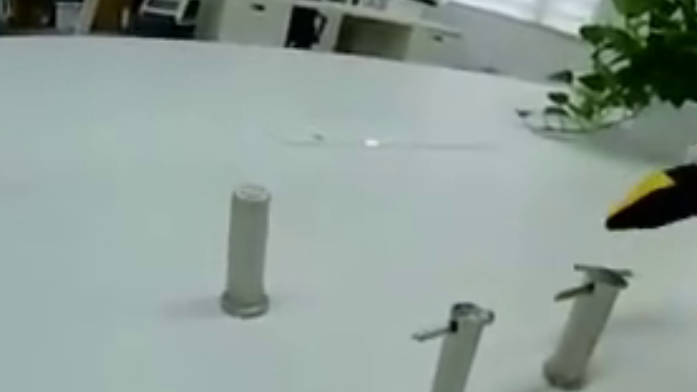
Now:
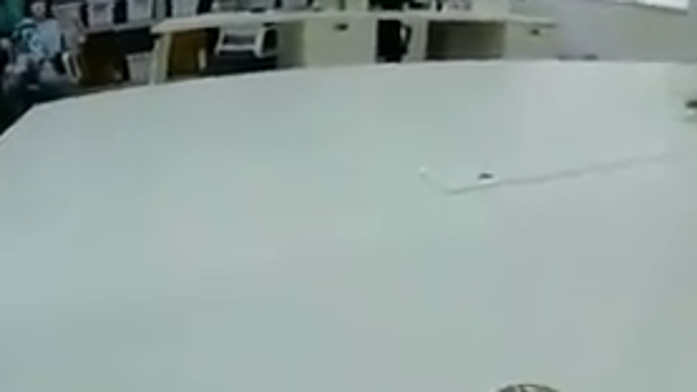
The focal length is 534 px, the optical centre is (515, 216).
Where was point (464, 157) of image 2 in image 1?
[312, 123]
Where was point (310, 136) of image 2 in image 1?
[206, 94]
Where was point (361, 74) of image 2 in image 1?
[264, 53]
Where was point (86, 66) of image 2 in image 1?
[17, 6]
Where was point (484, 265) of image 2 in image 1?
[295, 183]
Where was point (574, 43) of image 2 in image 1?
[474, 55]
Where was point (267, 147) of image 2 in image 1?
[173, 97]
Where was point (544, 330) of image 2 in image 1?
[316, 219]
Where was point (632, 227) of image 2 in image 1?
[410, 181]
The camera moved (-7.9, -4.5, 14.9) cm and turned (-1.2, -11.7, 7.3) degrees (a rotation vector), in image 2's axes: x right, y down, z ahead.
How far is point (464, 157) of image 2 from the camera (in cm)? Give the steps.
Same point in image 1: (312, 123)
Lens distortion: too large to triangulate
Estimated depth ≈ 45.4 cm
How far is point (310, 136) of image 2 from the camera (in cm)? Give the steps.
Same point in image 1: (206, 94)
Lens distortion: too large to triangulate
Estimated depth ≈ 47.6 cm
